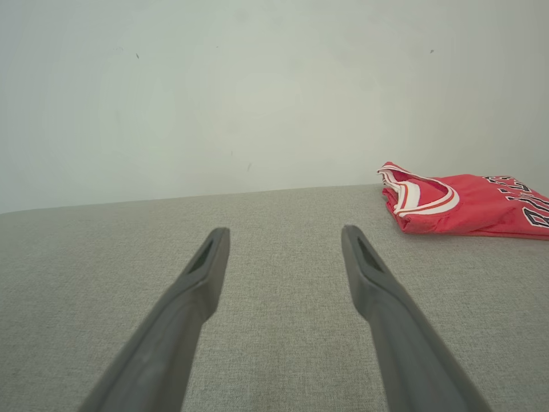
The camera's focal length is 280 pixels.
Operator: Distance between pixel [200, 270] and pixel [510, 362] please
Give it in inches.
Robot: Estimated: 8.5 inches.
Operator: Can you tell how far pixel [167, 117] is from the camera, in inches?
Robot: It's 24.4 inches away.
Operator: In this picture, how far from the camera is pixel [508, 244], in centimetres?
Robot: Estimated at 27.1 centimetres.
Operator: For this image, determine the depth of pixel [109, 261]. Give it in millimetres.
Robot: 325 millimetres or so.
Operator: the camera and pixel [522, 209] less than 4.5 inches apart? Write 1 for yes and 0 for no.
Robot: 0
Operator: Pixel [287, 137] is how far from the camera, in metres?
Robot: About 0.609 metres from the camera.
